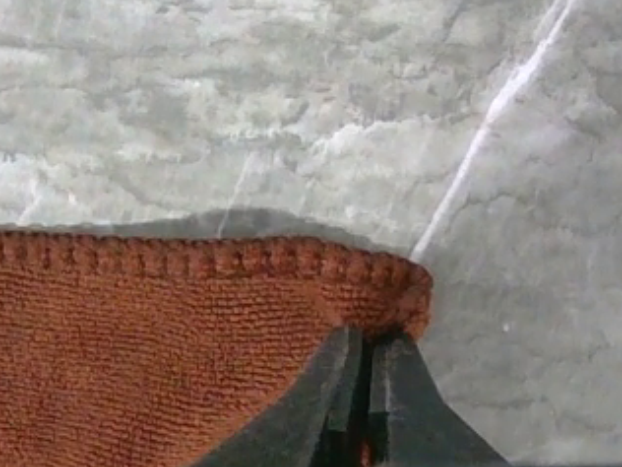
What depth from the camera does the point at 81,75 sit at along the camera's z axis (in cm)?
14.9

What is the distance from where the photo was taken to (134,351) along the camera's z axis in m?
0.158

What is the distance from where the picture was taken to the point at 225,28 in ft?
0.473

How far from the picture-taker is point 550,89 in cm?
13.9

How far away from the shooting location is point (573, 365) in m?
0.148

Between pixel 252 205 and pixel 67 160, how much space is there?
0.033 metres

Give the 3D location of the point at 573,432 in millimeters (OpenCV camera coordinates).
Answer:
(48, 36, 151)

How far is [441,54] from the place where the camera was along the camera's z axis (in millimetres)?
140

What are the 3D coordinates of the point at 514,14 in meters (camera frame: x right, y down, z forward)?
(0.034, -0.036, 0.137)

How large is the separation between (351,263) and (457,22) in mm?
44

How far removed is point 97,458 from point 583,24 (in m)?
0.116

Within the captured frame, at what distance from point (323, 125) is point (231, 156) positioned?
17 millimetres

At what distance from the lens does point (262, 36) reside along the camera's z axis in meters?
0.144

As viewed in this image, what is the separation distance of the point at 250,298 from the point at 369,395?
0.044 meters

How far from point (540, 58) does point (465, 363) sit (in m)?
0.055

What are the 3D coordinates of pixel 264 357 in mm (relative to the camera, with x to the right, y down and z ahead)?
(-8, 22, 155)

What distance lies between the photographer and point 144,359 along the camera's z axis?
15.8cm

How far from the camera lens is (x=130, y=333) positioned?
15.7 centimetres
